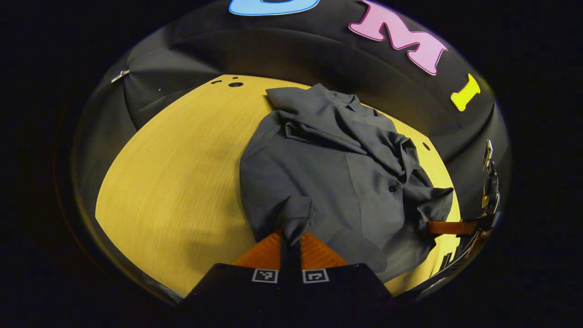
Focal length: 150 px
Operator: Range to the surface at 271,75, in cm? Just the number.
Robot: 48.2
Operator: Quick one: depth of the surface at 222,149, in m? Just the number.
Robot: 0.246
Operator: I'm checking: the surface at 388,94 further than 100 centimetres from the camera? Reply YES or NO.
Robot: NO
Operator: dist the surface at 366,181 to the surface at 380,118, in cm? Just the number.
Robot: 31.1
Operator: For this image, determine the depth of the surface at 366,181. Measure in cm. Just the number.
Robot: 24.3
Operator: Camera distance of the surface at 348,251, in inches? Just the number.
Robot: 6.0
